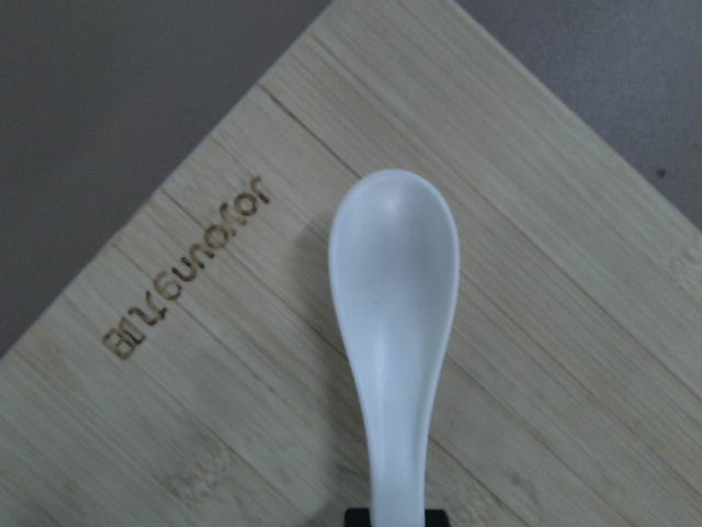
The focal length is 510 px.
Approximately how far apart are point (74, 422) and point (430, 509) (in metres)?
0.112

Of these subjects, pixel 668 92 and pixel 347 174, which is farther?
pixel 668 92

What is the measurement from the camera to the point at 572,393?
0.163 meters

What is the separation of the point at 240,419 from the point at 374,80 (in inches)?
4.54

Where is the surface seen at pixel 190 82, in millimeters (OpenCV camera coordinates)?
(-55, -61, 172)

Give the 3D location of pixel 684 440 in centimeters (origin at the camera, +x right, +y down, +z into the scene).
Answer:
(10.8, 5.8, 16.4)

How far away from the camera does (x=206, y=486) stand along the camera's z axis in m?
0.158

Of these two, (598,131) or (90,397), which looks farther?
(598,131)

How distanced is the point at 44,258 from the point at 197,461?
84 millimetres

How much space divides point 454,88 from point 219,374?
0.386ft

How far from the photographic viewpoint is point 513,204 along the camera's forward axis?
0.535ft

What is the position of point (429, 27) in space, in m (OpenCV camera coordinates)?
(0.025, -0.075, 0.163)

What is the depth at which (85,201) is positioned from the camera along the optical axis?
6.68 inches

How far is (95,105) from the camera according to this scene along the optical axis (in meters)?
0.170

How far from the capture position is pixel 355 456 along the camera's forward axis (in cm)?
16.0

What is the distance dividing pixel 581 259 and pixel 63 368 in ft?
0.550

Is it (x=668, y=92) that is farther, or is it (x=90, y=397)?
(x=668, y=92)

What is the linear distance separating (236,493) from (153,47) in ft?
0.489

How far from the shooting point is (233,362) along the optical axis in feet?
0.522

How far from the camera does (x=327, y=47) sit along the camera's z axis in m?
0.162

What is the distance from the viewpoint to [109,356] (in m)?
0.158
